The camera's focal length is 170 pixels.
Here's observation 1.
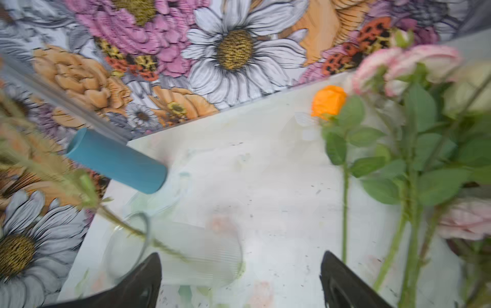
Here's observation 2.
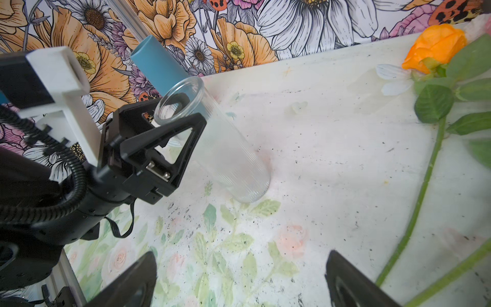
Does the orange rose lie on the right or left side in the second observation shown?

right

